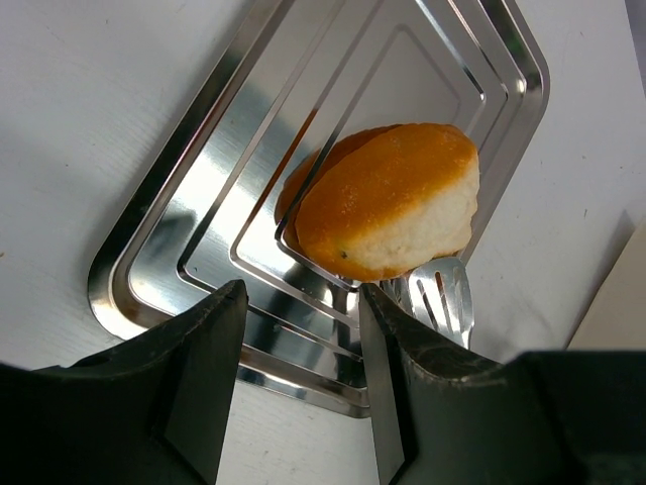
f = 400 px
Check if the surface at x=634, y=291 is closer to camera than the surface at x=266, y=442.
A: Yes
B: No

B

Guess how far the surface at x=138, y=464 is from the lens.
A: 119 mm
B: 69 mm

B

Of the surface at x=207, y=126 and the surface at x=527, y=325, which sits deeper in the scene?
A: the surface at x=527, y=325
B: the surface at x=207, y=126

A

please estimate depth for the surface at x=477, y=348
A: 761 mm
B: 409 mm

B

